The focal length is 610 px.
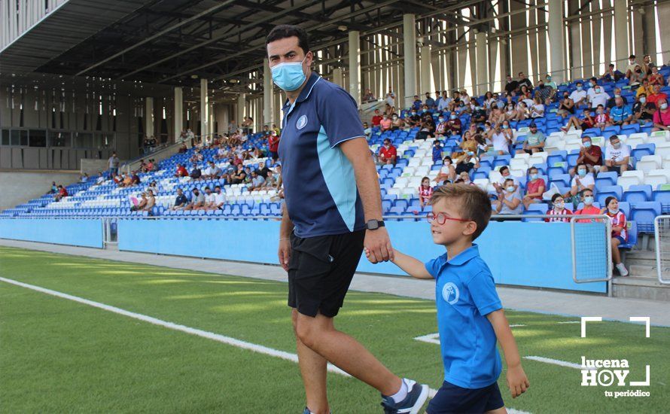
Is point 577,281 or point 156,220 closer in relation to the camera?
point 577,281

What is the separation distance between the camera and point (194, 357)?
15.7 ft

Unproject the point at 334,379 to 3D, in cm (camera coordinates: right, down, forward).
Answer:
(0, 115, 409)

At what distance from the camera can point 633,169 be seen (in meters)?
11.6

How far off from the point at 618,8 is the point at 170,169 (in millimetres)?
22768

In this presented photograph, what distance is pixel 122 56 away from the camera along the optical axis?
120 ft

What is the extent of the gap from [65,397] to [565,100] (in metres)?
14.4

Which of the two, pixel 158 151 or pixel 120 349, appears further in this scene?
pixel 158 151

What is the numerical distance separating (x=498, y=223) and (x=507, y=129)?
5.43m

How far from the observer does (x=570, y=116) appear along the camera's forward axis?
1498cm

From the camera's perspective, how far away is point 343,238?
3035mm

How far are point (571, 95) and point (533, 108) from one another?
114cm

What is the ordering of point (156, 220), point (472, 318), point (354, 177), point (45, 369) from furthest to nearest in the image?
point (156, 220) > point (45, 369) > point (354, 177) > point (472, 318)

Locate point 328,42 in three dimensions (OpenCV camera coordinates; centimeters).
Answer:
(-37, -944, 3519)

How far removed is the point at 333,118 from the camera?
3.01m

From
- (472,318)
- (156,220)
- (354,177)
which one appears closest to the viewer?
(472,318)

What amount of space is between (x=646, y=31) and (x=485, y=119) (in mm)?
14561

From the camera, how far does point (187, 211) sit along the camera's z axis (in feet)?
64.8

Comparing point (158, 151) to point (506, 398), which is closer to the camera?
point (506, 398)

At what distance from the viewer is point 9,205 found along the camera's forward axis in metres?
39.3

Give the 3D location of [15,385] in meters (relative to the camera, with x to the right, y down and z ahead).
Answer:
(-2.14, 1.19, 4.11)

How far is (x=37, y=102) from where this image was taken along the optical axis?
41719mm

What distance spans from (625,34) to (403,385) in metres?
25.8
